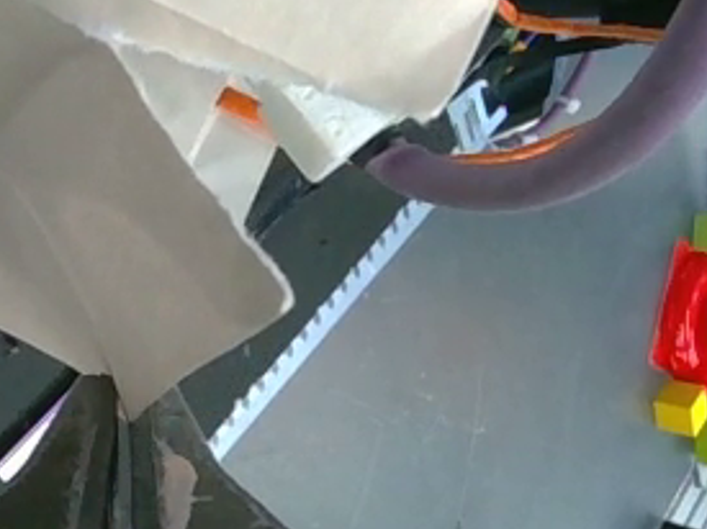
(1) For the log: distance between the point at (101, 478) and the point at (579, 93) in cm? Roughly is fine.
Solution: 59 centimeters
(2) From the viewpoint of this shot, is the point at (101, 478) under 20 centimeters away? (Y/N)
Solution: Y
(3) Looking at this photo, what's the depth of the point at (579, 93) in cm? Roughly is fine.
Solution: 66 centimeters
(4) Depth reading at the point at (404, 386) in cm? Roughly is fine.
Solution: 56 centimeters
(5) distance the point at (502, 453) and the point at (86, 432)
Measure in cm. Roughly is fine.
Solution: 55 centimeters
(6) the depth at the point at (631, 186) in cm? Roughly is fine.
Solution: 74 centimeters
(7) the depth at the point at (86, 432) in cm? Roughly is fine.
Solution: 11 centimeters
